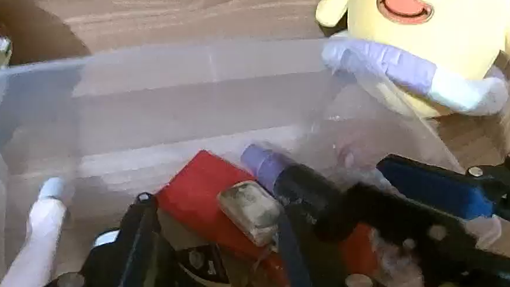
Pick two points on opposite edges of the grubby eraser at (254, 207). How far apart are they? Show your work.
True size ≈ 2.6 cm
Endpoints: (236, 226), (269, 193)
Size in pixels = sqrt((269 - 236)^2 + (226 - 193)^2) = 47 px
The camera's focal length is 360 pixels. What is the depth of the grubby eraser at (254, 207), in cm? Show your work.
Distance from the camera = focal length * true size / size in pixels = 360 * 2.6 / 47 = 19.9 cm
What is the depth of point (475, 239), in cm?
9.7
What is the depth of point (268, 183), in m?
0.196
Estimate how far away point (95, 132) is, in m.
0.216
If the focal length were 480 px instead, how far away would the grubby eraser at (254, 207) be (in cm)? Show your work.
Distance from the camera = focal length * true size / size in pixels = 480 * 2.6 / 47 = 26.6 cm
